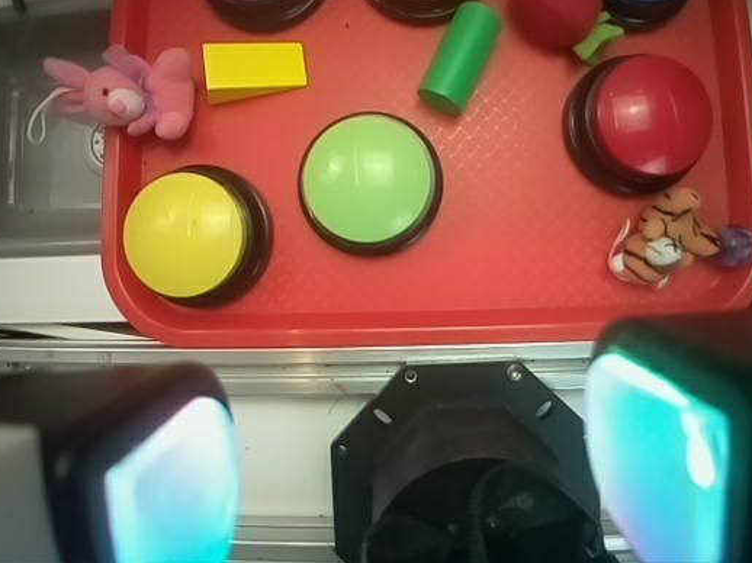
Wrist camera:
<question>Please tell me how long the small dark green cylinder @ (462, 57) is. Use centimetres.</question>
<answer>My estimate is 6.6 centimetres.</answer>
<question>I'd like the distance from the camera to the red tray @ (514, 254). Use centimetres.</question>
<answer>Looks like 29.7 centimetres.</answer>
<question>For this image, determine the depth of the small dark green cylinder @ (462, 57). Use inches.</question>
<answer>Approximately 10.9 inches.</answer>
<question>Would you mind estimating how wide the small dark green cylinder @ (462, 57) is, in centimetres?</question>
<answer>Close to 2.9 centimetres.</answer>
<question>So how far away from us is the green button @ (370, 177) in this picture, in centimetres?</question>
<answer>The camera is 26.5 centimetres from the green button @ (370, 177).</answer>
